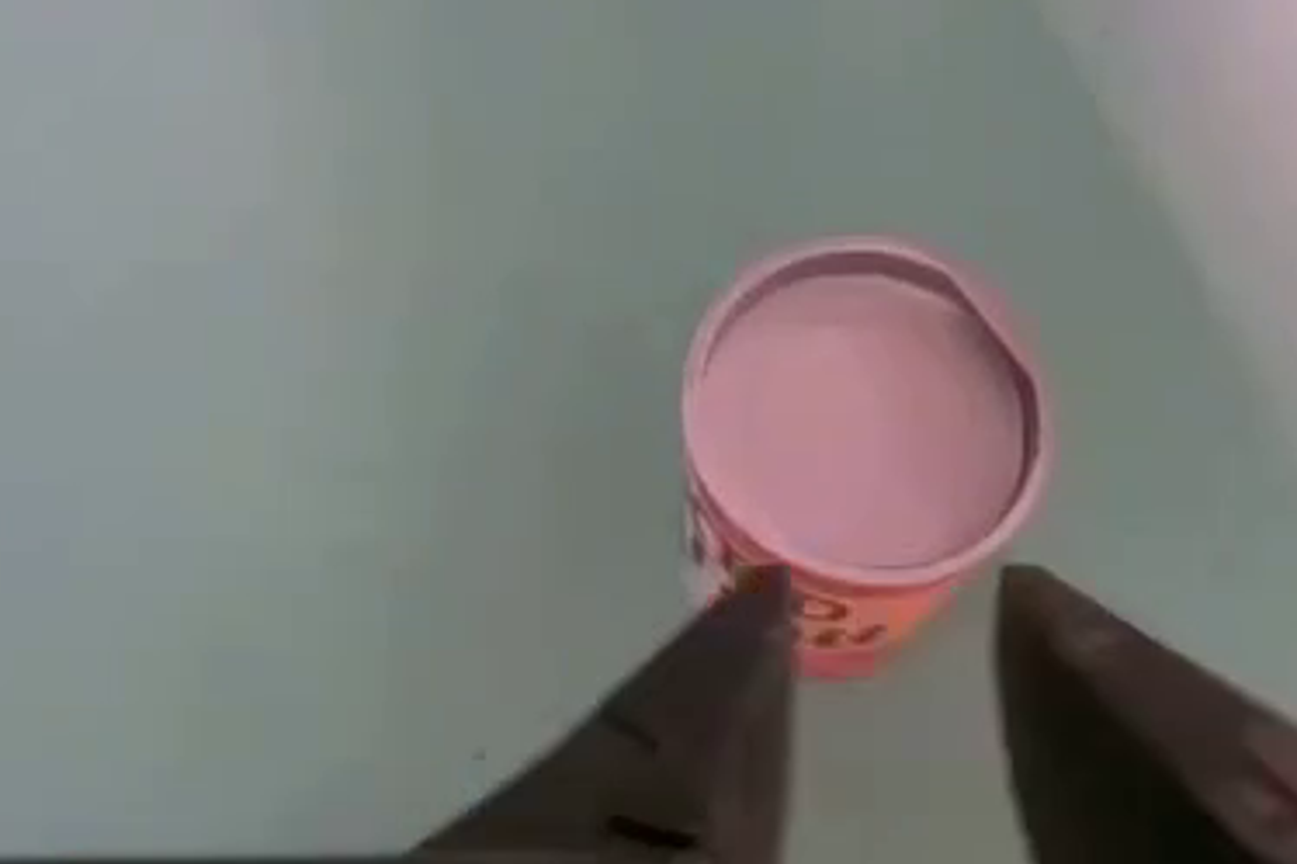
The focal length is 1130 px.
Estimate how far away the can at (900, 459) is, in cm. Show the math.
Actual size: about 6.1 cm
Endpoints: (684, 459), (1049, 459)
Size in the image = 1049 - 684 = 365 px
Distance from the camera = focal length * actual size / size in the image = 1130 * 6.1 / 365 = 18.9 cm
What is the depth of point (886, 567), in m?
0.186
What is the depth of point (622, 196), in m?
0.301
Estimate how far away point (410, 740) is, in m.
0.240
